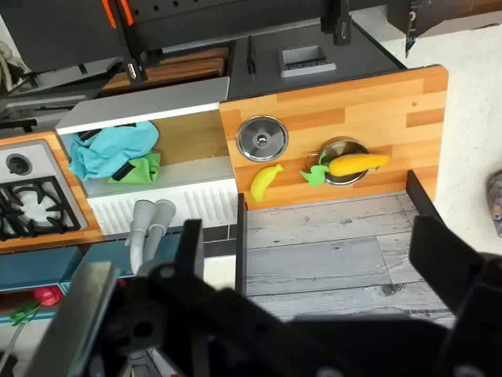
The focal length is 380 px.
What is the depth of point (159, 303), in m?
0.110
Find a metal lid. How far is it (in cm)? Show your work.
Location: (263, 134)
Edges: (236, 139), (287, 139)
Apparent size = 287 − 236 = 51 px
True size ≈ 9.6 cm
Depth = focal length × true size ÷ apparent size = 380 × 9.6 ÷ 51 = 71.5 cm
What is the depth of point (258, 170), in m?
0.761
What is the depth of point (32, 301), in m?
0.804
